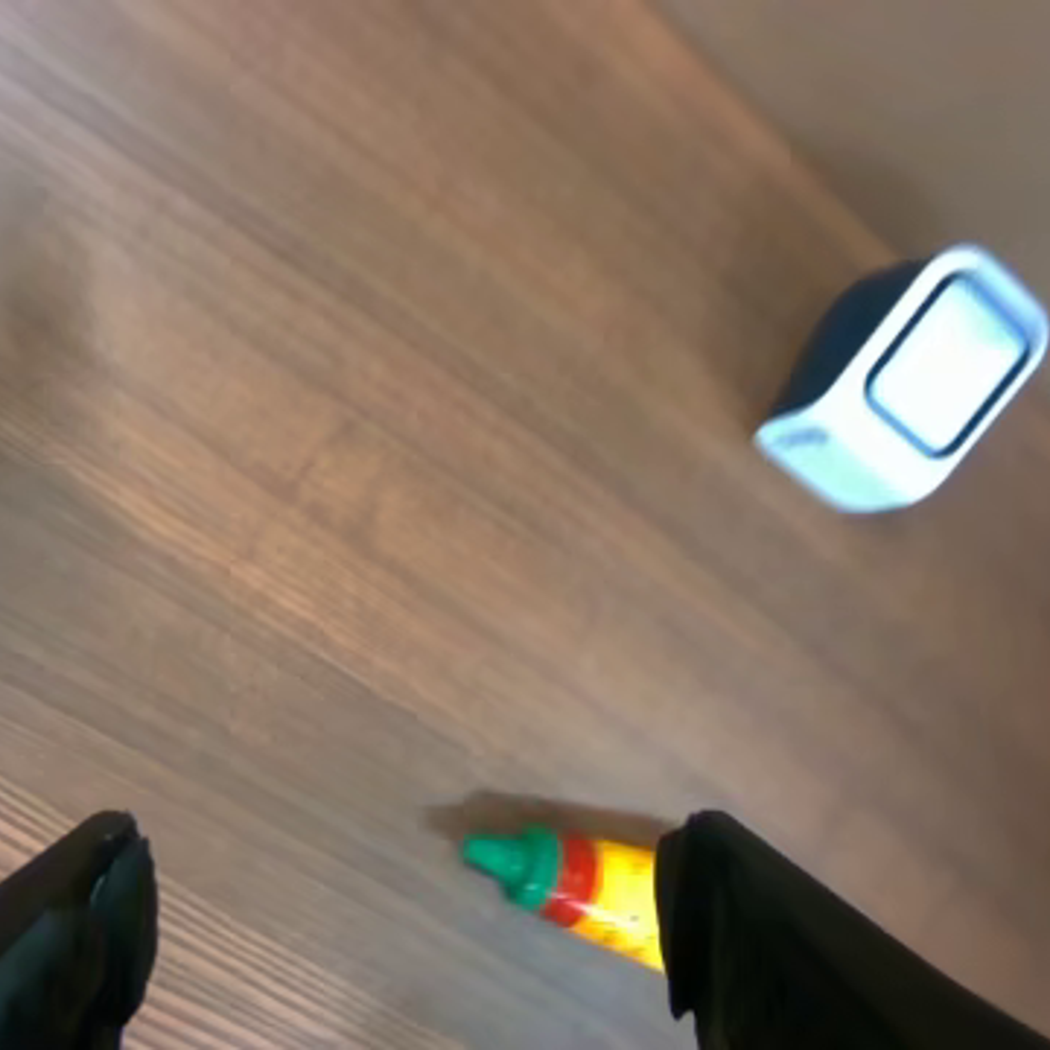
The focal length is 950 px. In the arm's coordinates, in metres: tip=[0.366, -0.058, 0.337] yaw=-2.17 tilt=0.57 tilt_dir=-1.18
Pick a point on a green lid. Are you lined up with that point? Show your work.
Green lid: at (517, 858)
Going straight down, the gripper lands at: (157, 607)
Offset right in the picture ≈ 0.168 m
Offset up in the picture ≈ -0.122 m
Picture right, in the arm's axes = (cos(yaw), sin(yaw)) = (cos(-2.17), sin(-2.17)) = (-0.564, -0.826)
Picture up, in the arm's axes = (-sin(yaw), cos(yaw)) = (0.826, -0.564)
Move = offset right * picture right + offset up * picture up = 0.168 * (-0.564, -0.826) + (-0.122) * (0.826, -0.564) = (-0.196, -0.070) m
New position = tip + move = (0.366, -0.058) + (-0.196, -0.070) = (0.170, -0.128) m
Length of the move = sqrt((-0.196)^2 + (-0.070)^2) = 0.208 m
Lined up (within 0.02 m)? 0.208 >= 0.02, so no
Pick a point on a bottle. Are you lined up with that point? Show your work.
Bottle: at (581, 879)
Going straight down, the gripper lands at: (157, 607)
Offset right in the picture ≈ 0.195 m
Offset up in the picture ≈ -0.130 m
Picture right, in the arm's axes = (cos(yaw), sin(yaw)) = (cos(-2.17), sin(-2.17)) = (-0.564, -0.826)
Picture up, in the arm's axes = (-sin(yaw), cos(yaw)) = (0.826, -0.564)
Move = offset right * picture right + offset up * picture up = 0.195 * (-0.564, -0.826) + (-0.130) * (0.826, -0.564) = (-0.217, -0.088) m
New position = tip + move = (0.366, -0.058) + (-0.217, -0.088) = (0.149, -0.146) m
Length of the move = sqrt((-0.217)^2 + (-0.088)^2) = 0.234 m
Lined up (within 0.02 m)? 0.234 >= 0.02, so no
